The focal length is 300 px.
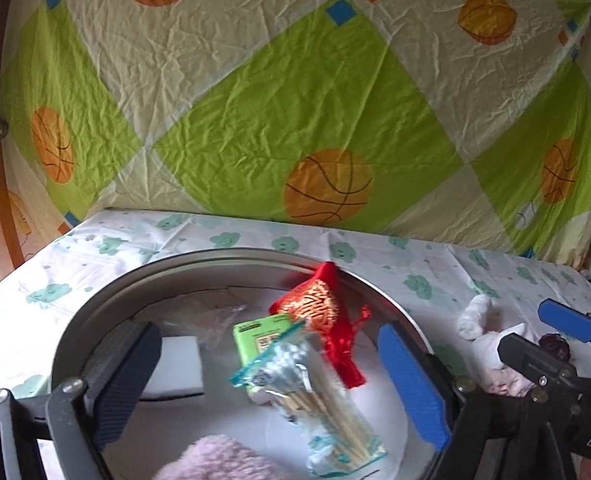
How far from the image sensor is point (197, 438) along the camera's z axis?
6.35 inches

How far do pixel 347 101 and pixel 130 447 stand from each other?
48.1cm

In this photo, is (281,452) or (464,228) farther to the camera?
(464,228)

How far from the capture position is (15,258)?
478mm

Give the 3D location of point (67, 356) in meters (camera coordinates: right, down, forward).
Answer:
(-0.157, 0.082, 0.148)

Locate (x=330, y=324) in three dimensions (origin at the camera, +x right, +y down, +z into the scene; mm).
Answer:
(29, 68, 229)

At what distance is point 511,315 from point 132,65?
0.702m

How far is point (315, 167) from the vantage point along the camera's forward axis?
457 millimetres

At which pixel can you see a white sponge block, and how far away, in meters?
(179, 365), 0.188 meters

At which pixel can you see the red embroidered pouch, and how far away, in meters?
(325, 309), 0.239 meters

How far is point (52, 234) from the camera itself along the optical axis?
551 mm

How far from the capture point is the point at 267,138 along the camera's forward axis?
17.10 inches

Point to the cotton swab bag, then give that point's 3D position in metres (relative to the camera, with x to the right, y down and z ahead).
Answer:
[320,401], at (0.018, 0.099, 0.162)

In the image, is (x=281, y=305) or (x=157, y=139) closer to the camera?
(x=281, y=305)

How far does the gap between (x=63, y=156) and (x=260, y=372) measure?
57.1cm

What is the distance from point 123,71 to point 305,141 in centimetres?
33.4

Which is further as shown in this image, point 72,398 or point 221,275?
point 221,275

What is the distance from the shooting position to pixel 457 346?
0.281 meters

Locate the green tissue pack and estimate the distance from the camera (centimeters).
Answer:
[260, 336], 22.3 centimeters

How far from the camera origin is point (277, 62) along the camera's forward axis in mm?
380

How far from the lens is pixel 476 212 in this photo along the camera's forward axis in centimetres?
51.3

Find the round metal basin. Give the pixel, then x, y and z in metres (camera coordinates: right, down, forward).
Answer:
[85,319], at (-0.163, 0.063, 0.181)
